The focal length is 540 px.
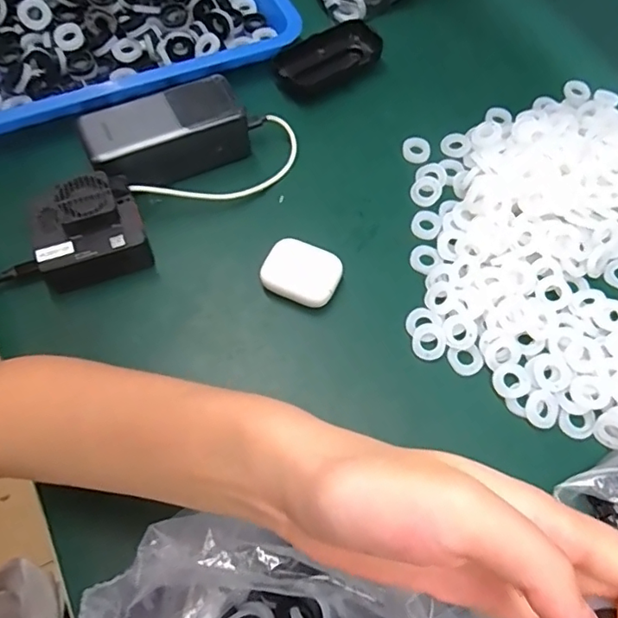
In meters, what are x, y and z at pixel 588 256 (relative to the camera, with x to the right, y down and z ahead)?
(0.227, -0.042, 0.429)

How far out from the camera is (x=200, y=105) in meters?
0.46

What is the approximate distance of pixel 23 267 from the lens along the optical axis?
16.55 inches

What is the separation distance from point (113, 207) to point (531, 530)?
358mm

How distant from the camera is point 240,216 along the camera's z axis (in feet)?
1.51

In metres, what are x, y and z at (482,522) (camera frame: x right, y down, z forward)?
(0.048, 0.059, 0.147)

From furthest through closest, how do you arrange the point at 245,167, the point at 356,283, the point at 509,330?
the point at 245,167
the point at 356,283
the point at 509,330

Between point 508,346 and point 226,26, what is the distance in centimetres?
40.2

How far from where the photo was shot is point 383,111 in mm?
527

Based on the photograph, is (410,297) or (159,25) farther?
(159,25)

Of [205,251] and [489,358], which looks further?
[205,251]

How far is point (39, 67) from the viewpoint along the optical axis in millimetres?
500

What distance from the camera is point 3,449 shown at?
0.937 feet

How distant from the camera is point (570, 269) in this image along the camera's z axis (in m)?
0.43

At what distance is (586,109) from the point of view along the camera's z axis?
50.1 cm

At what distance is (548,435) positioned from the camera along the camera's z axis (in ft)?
1.24

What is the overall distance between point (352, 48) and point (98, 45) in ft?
0.79

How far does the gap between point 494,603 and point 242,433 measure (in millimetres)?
114

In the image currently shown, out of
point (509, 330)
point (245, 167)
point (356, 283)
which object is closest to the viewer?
point (509, 330)

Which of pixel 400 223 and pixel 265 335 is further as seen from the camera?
pixel 400 223

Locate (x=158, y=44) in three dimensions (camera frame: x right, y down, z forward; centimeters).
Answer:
(-13.7, -24.4, 51.5)

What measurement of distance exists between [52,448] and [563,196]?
0.41 metres

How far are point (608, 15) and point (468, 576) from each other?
0.67 m
